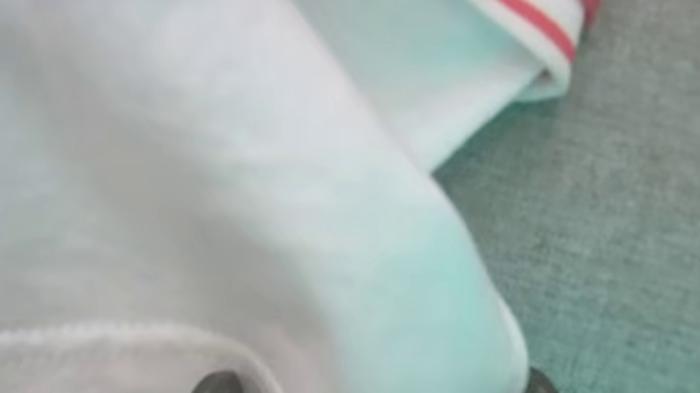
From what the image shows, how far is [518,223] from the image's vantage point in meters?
0.11

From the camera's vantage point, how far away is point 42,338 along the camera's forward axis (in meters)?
0.10

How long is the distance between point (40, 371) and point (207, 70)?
0.06 meters

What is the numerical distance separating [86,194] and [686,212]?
9.4 cm

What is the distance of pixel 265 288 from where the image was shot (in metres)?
0.08

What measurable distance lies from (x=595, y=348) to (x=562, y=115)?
0.04m

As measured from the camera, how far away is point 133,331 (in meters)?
0.10

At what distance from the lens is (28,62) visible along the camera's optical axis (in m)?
0.09

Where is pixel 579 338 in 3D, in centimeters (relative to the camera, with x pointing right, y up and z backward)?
(3.7, -2.3, -10.2)

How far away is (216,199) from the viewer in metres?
0.08

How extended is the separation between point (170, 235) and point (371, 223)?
0.03 m

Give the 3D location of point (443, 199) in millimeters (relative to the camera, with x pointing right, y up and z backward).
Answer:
(11, 0, -79)

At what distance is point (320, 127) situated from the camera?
7.7cm

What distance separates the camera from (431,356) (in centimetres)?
7.6

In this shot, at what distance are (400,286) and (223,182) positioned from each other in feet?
0.08

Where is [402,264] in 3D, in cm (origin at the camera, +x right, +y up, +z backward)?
(0.6, -0.8, -7.5)

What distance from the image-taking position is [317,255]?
2.96 inches

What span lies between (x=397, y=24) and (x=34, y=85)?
0.05 meters
